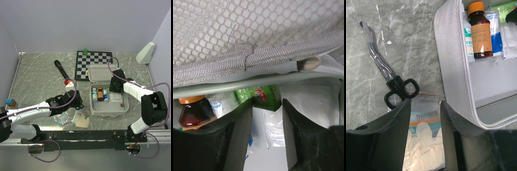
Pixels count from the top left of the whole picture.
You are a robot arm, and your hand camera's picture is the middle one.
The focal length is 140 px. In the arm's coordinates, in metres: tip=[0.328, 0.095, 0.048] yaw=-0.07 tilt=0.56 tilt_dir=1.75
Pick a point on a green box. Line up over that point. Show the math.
Green box: pixel (259, 95)
Going straight down, the gripper lands at: (267, 102)
Error right in the picture ≈ -0.007 m
Error up in the picture ≈ 0.011 m
Picture right, in the arm's axes = (cos(yaw), sin(yaw)) = (cos(-0.07), sin(-0.07)) = (0.998, -0.070)
Picture up, in the arm's axes = (-sin(yaw), cos(yaw)) = (0.070, 0.998)
Move = error right * picture right + error up * picture up = -0.007 * (0.998, -0.070) + 0.011 * (0.070, 0.998) = (-0.006, 0.011) m
Target = tip + move = (0.328, 0.095) + (-0.006, 0.011) = (0.322, 0.106) m
Length of the move = sqrt((-0.006)^2 + 0.011^2) = 0.013 m
Lined up before moving (within 0.02 m)? 0.013 < 0.02, so yes
